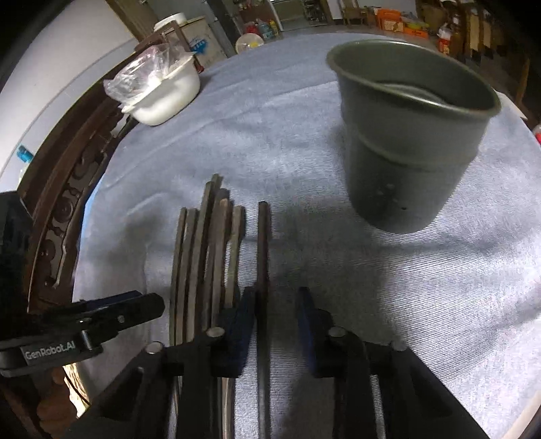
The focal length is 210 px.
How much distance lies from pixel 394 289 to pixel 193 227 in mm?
159

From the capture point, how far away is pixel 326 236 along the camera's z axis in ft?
0.44

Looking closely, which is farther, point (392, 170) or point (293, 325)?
point (293, 325)

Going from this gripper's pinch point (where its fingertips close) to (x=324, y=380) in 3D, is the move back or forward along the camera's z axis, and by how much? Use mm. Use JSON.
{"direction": "back", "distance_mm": 30}

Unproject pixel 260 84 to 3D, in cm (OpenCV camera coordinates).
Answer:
(-2.1, -24.3, 26.2)

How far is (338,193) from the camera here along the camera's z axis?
14.5 cm

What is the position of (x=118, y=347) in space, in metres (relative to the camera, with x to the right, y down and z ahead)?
(-0.167, 0.117, 0.153)

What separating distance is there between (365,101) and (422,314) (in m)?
0.12

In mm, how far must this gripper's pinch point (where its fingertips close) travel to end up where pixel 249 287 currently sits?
19

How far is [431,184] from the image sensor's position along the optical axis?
0.07 metres

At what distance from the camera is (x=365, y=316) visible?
0.11 metres

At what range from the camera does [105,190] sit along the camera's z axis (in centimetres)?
30.5

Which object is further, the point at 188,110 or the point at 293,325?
the point at 188,110

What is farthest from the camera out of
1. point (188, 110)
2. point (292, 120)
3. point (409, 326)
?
point (188, 110)

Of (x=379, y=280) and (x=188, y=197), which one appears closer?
(x=379, y=280)

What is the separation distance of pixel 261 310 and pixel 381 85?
0.13 meters

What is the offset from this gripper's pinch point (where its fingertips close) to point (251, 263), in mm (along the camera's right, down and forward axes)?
(-17, -19, 15)

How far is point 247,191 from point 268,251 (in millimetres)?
59

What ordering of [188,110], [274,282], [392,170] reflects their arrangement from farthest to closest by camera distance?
1. [188,110]
2. [274,282]
3. [392,170]

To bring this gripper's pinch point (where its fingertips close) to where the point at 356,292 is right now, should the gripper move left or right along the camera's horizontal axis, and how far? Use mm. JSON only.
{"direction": "right", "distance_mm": 48}

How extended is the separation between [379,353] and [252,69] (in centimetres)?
45.4

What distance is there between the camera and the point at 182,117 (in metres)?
0.30

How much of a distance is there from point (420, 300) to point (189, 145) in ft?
0.97

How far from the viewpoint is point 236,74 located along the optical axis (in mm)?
319

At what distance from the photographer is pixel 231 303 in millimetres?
131

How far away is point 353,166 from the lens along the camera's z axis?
0.345 ft

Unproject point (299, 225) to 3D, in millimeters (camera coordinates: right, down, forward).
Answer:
(18, -9, 144)
